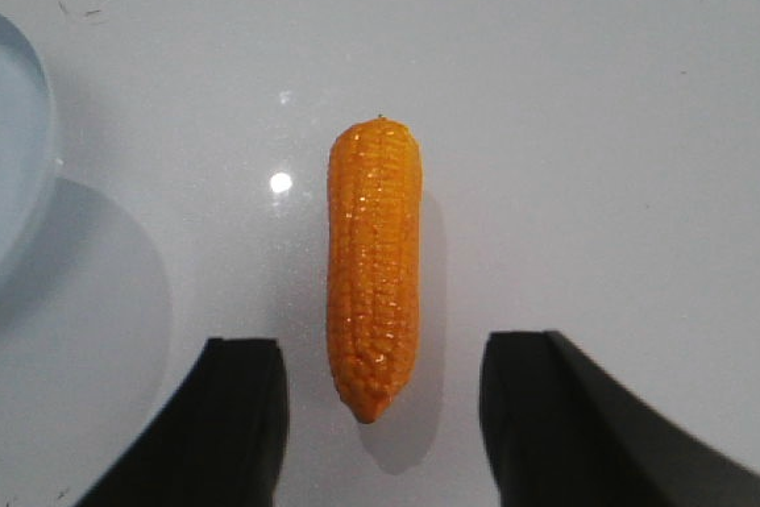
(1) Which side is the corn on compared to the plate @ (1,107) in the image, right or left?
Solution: Right
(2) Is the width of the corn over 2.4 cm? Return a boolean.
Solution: True
